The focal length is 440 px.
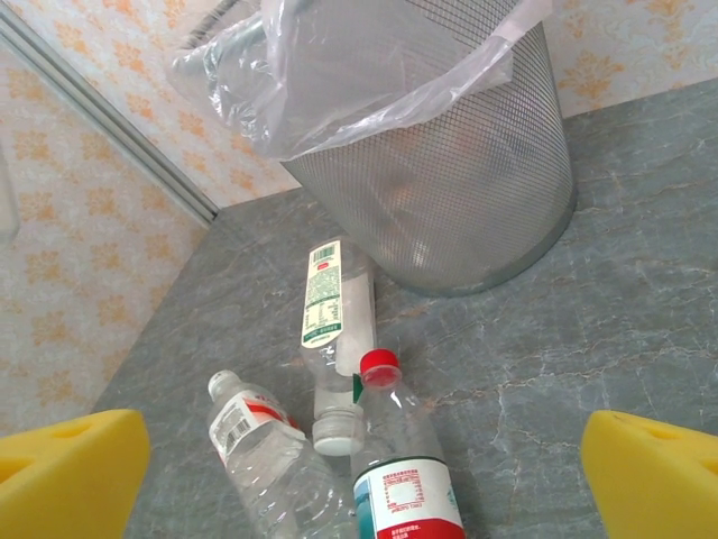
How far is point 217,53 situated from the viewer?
233mm

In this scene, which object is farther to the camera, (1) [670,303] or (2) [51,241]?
(2) [51,241]

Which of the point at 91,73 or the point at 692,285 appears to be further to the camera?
the point at 91,73

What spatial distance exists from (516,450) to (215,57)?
306 mm

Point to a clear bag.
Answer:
(370, 79)

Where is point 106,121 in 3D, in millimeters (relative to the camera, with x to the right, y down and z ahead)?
(-441, -246, 745)

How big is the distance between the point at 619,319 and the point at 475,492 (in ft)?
0.522

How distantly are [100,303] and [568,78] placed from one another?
0.766 m

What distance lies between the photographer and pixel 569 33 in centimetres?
42.0

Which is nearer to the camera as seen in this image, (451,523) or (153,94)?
(451,523)

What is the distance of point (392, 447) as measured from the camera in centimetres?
28.2

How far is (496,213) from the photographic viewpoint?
34.1cm

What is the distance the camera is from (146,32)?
1.948 ft

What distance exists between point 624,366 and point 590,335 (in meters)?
0.032

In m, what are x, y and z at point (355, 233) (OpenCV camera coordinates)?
(-0.008, -0.029, 0.389)

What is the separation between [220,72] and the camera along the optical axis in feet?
0.777

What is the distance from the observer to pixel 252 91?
23.1cm

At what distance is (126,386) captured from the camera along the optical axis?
628 mm
